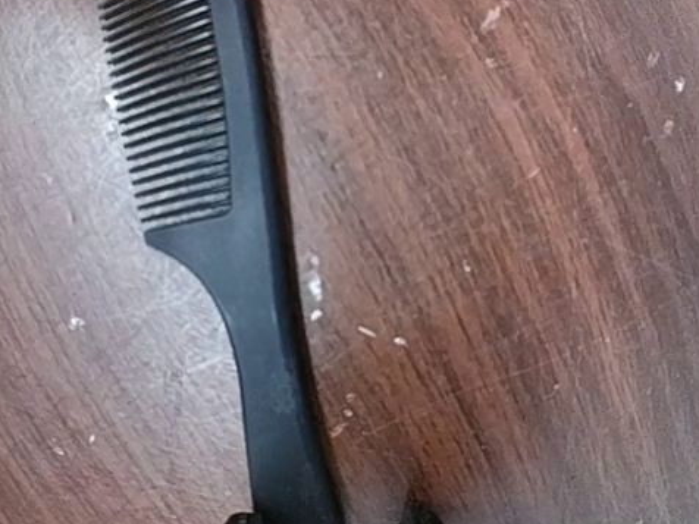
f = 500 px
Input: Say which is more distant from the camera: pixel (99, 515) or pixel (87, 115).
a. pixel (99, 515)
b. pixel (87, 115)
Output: a.
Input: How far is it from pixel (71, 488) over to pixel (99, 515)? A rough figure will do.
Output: 10 millimeters.
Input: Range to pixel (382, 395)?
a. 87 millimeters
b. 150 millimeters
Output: a.
